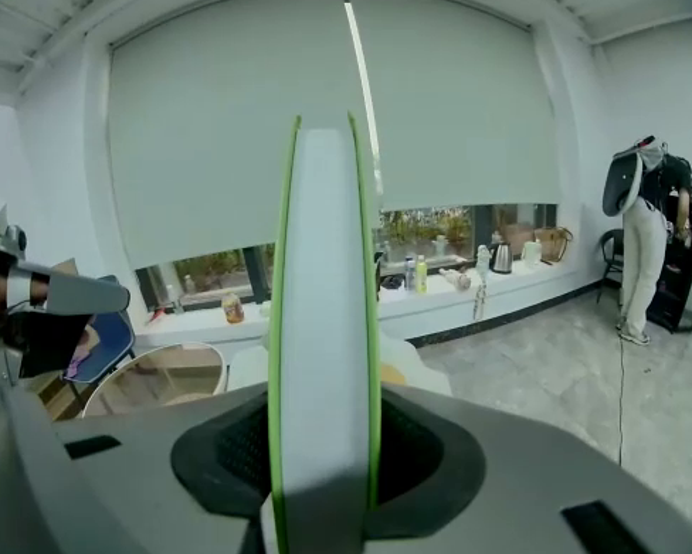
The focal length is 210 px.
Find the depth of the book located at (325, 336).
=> About 77 millimeters.
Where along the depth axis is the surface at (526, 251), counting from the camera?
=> About 1463 millimeters.
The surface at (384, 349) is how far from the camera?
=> About 1042 millimeters.
